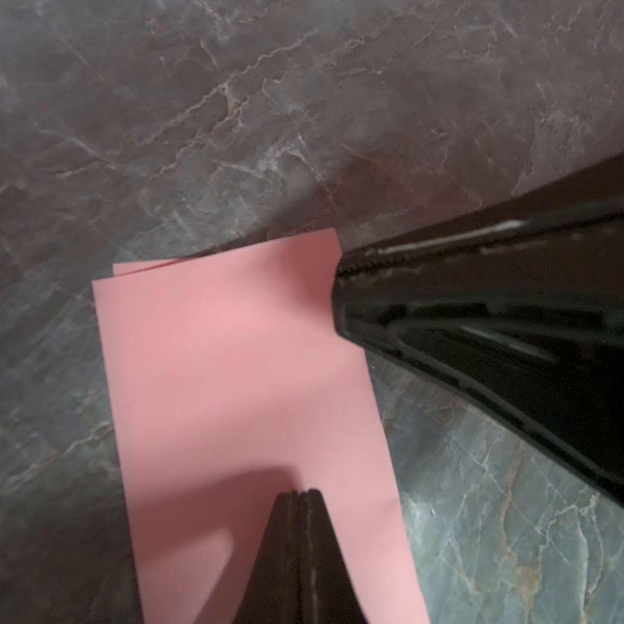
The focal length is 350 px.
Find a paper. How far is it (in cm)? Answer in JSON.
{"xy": [245, 412], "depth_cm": 10.2}
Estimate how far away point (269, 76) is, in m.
0.140
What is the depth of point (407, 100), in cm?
16.4
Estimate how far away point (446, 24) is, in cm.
19.2
